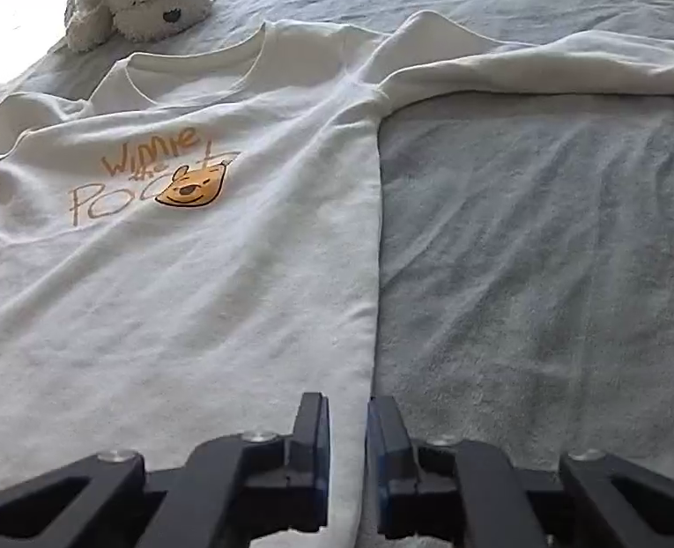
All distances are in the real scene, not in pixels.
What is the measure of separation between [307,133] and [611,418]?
278 mm

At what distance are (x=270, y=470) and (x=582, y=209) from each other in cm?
27.3

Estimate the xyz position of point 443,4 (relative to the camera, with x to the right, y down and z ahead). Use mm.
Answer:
(101, -255, 581)

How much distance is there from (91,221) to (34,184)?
0.341 ft

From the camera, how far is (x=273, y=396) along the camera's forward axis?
11.18 inches

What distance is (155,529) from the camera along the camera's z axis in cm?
7.1

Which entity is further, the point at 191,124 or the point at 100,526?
the point at 191,124

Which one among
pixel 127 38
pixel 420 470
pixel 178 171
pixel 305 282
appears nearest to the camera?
pixel 420 470

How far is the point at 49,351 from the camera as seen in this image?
1.112 feet

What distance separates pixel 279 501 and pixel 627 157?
321mm

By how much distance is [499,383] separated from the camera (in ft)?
0.864

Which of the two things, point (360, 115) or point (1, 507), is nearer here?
point (1, 507)

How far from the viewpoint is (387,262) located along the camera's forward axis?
33.4 cm

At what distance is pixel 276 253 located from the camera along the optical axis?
0.356m

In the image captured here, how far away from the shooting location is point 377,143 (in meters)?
0.410

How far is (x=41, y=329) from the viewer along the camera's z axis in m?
0.355

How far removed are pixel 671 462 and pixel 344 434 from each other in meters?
0.130

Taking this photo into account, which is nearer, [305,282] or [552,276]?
[552,276]

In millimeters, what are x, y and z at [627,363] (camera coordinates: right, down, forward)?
(121, 38, 254)

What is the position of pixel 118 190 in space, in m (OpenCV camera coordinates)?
(-0.159, -0.060, 0.456)

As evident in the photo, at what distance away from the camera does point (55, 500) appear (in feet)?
0.254

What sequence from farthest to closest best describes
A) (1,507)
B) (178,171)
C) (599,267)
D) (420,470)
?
(178,171), (599,267), (420,470), (1,507)

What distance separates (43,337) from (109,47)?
511mm
